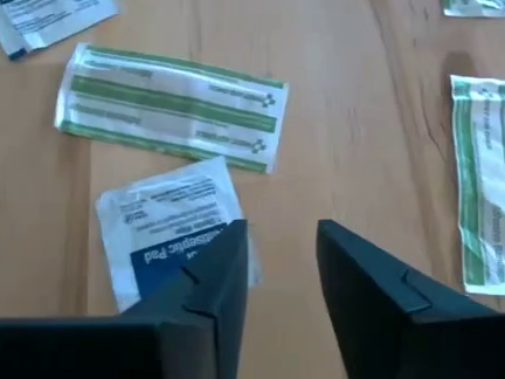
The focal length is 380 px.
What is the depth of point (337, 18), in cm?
16.8
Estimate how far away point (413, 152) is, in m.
0.15
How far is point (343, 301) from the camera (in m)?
0.08
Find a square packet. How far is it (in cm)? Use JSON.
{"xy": [163, 233], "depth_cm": 14.2}
